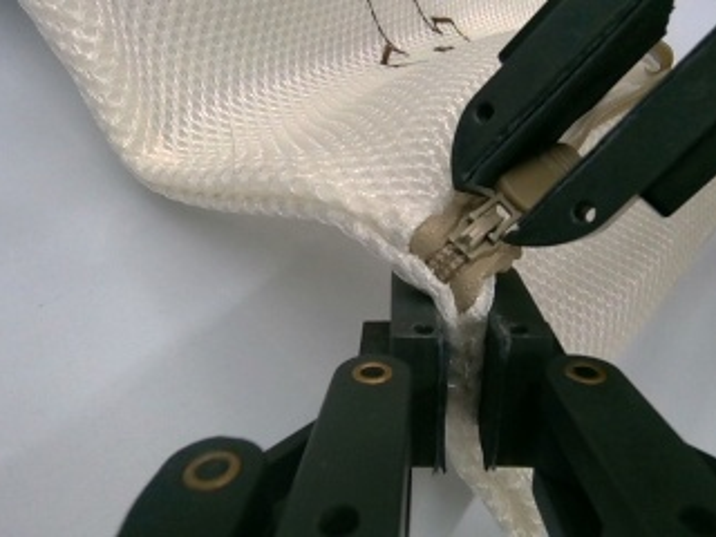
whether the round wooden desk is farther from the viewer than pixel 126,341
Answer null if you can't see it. null
